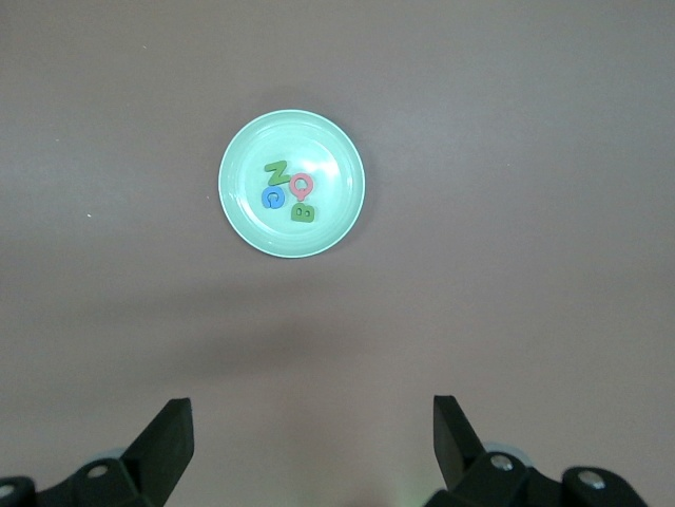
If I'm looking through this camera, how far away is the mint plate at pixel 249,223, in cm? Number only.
57
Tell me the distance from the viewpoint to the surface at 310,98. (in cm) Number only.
56
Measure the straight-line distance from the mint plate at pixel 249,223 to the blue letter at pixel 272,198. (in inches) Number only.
2
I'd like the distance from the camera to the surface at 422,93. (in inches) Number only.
22
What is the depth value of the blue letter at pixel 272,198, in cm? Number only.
57
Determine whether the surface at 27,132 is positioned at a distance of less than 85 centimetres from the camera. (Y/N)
Y.
